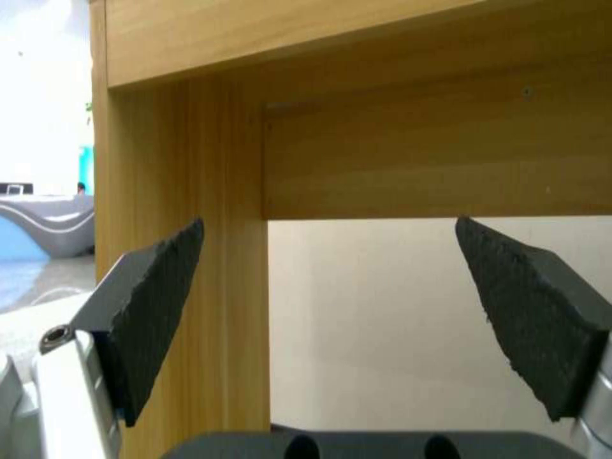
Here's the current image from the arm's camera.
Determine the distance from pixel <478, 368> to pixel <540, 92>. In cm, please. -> Approximately 56.8 centimeters.
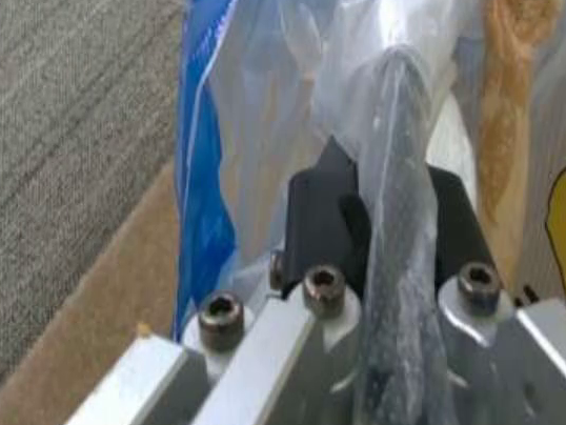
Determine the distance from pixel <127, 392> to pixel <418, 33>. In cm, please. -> Approximately 7.5 centimeters.
